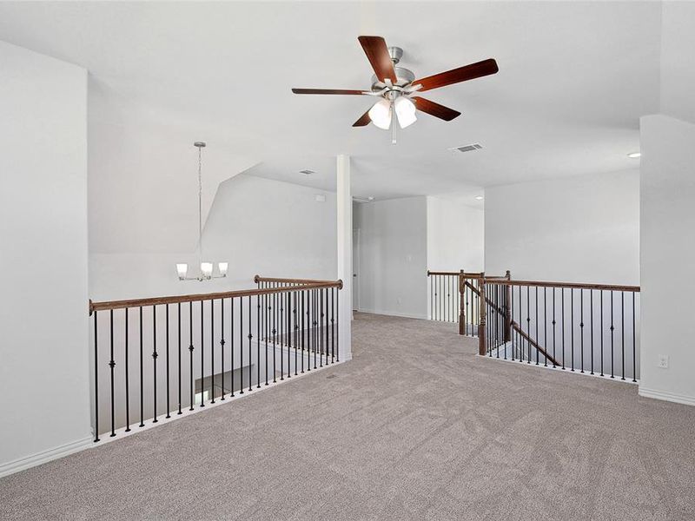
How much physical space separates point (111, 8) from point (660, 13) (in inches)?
113

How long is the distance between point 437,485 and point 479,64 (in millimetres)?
2345

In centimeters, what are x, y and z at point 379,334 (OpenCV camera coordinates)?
(54, 125, 645)

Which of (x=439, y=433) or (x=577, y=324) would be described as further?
(x=577, y=324)

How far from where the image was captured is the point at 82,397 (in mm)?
2766

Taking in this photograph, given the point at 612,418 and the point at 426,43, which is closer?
the point at 426,43

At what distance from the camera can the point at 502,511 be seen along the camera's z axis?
195 centimetres

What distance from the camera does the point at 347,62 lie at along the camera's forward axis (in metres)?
2.59

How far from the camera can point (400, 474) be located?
7.57 feet

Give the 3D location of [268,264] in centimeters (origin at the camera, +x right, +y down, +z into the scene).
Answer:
(-132, 7, 658)

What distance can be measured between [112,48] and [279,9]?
1.20m

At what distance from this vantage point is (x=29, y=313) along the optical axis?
8.32 feet

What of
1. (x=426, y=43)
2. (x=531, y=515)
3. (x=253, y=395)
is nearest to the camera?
(x=531, y=515)

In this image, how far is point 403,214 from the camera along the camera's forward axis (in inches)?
337

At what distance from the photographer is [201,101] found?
3280 mm

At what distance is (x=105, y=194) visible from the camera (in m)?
4.51

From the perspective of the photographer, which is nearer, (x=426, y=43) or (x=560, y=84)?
(x=426, y=43)

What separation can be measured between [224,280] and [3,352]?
3.51 m

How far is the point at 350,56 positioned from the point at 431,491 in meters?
2.69

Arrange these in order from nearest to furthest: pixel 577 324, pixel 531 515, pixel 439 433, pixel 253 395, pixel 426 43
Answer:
pixel 531 515, pixel 426 43, pixel 439 433, pixel 253 395, pixel 577 324

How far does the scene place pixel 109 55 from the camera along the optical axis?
2.57 m

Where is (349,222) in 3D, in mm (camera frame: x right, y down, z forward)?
(36, -495, 5046)

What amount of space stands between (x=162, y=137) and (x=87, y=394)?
108 inches
